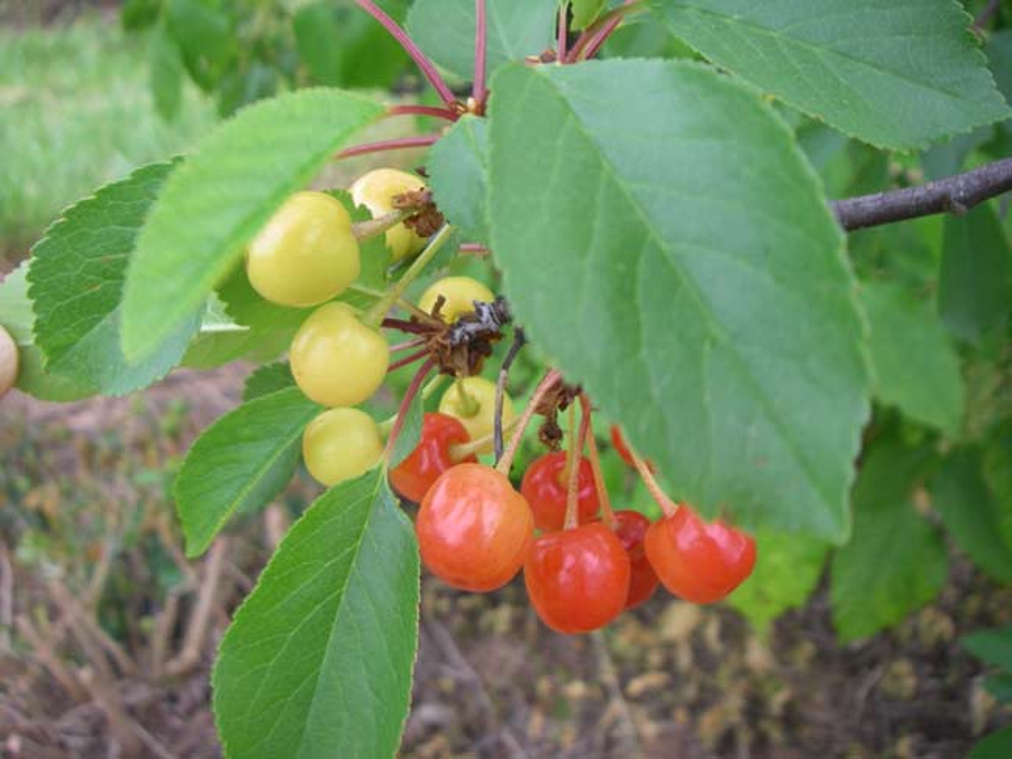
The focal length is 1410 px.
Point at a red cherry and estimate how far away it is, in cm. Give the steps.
Position in the image: (473, 528)
Edge pixels: (464, 464), (483, 591)
Apparent size = sqrt((483 - 464)^2 + (591 - 464)^2) = 128 px
True size: about 2.0 cm
Depth = focal length * true size / apparent size = 1410 * 2.0 / 128 = 22.0 cm
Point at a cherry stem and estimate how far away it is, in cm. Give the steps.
Position in the image: (503, 389)
Edge pixels: (495, 458), (517, 327)
Apparent size = sqrt((517 - 495)^2 + (458 - 327)^2) = 133 px
True size: about 2.2 cm
Depth = focal length * true size / apparent size = 1410 * 2.2 / 133 = 23.3 cm
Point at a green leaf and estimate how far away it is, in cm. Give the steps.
Position in the image: (686, 281)
Edge pixels: (550, 66), (845, 534)
Apparent size = sqrt((845 - 550)^2 + (534 - 66)^2) = 553 px
True size: about 7.0 cm
Depth = focal length * true size / apparent size = 1410 * 7.0 / 553 = 17.8 cm
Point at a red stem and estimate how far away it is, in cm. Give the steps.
Position in the image: (597, 467)
Edge pixels: (581, 394), (609, 528)
Apparent size = sqrt((609 - 581)^2 + (528 - 394)^2) = 137 px
True size: about 2.4 cm
Depth = focal length * true size / apparent size = 1410 * 2.4 / 137 = 24.7 cm
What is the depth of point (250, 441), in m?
0.255
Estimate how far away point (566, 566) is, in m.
0.229
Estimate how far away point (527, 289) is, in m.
0.179
